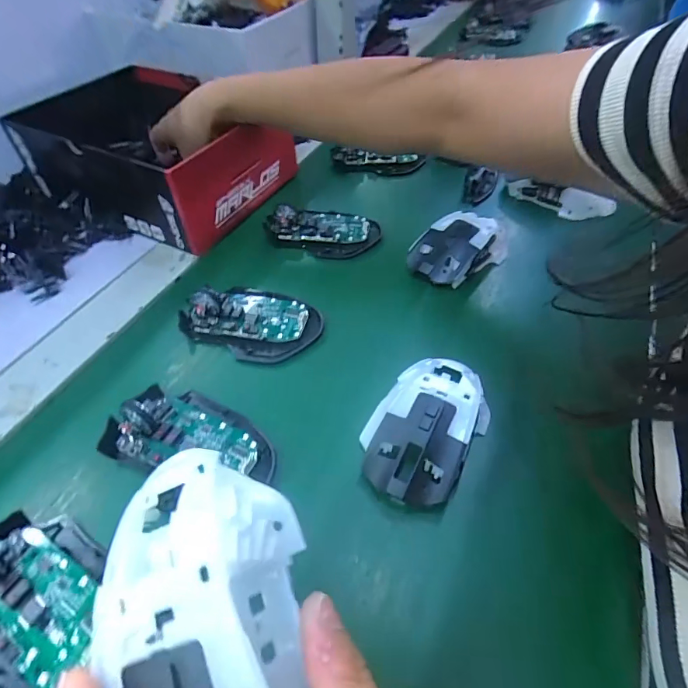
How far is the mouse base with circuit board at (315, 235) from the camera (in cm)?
44.2
